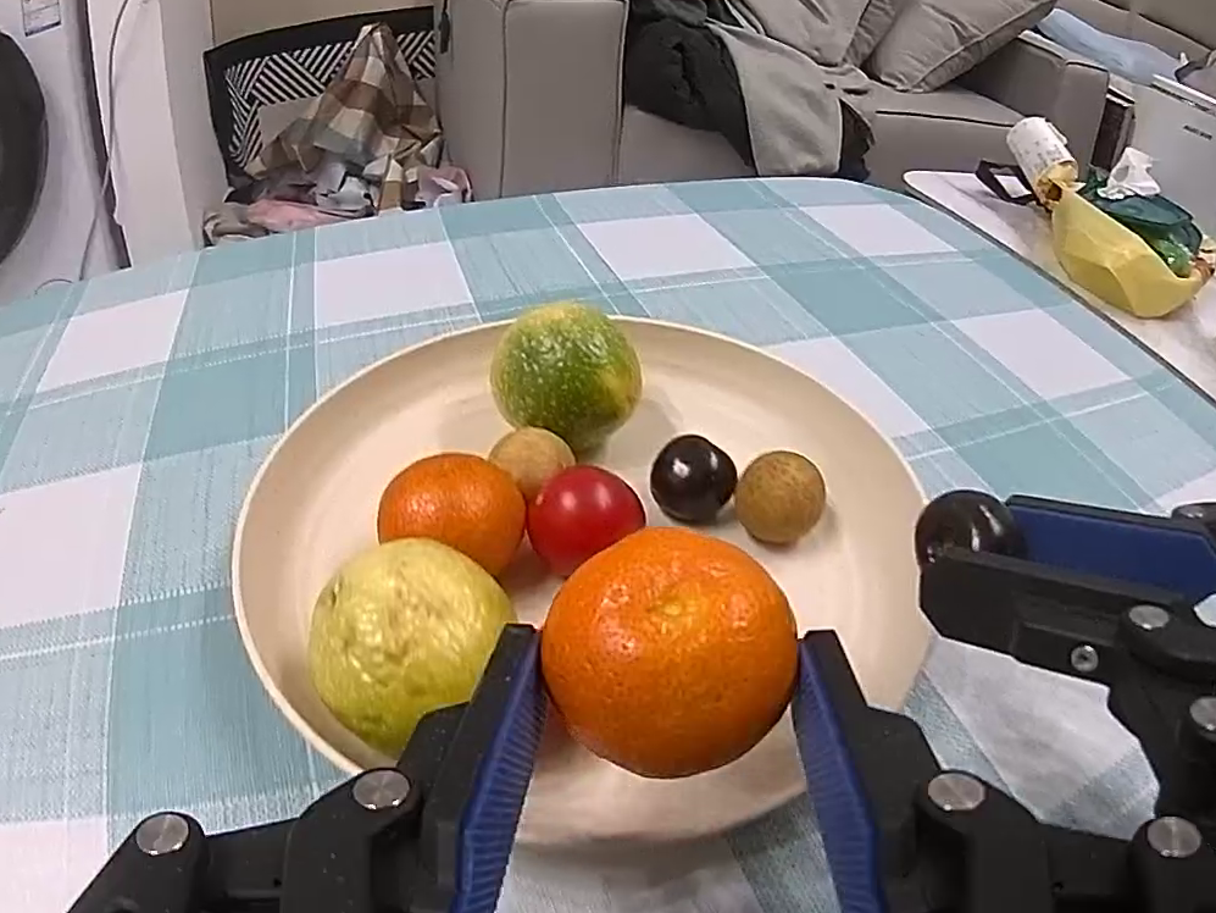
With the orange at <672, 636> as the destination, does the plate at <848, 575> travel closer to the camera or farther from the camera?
Closer.
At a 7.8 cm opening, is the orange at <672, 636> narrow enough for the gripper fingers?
Yes.
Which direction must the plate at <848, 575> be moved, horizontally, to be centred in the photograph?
Left.
